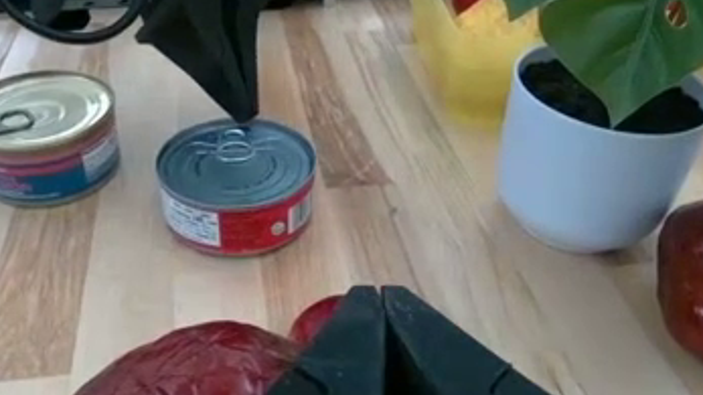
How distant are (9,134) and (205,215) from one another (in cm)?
12.2

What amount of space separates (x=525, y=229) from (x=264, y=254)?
145 mm

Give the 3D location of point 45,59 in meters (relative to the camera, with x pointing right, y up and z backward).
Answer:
(-0.240, 0.108, -0.502)

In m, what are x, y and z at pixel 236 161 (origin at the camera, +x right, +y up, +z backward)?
(-0.062, 0.019, -0.350)

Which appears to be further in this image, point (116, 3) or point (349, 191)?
point (349, 191)

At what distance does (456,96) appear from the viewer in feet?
1.508

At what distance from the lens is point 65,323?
0.983ft

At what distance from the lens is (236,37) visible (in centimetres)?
37.1

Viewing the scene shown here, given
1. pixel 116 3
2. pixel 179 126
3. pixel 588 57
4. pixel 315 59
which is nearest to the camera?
pixel 588 57

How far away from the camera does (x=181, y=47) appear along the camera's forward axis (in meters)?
0.368

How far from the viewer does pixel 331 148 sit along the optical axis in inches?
16.67

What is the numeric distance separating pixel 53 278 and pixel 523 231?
25.0 cm

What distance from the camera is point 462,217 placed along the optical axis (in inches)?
14.84

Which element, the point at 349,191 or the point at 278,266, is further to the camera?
the point at 349,191

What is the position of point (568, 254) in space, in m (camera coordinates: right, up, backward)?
(0.115, -0.030, -0.357)

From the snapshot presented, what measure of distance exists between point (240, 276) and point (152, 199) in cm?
8.3

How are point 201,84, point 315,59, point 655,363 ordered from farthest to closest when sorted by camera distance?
1. point 315,59
2. point 201,84
3. point 655,363

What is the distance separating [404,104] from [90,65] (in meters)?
0.242

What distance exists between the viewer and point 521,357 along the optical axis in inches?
11.84

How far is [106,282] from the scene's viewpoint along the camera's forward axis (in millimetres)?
321

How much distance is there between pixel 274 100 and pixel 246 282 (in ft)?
0.592

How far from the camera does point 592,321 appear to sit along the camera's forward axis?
32.1 centimetres

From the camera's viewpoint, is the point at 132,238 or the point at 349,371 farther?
the point at 132,238
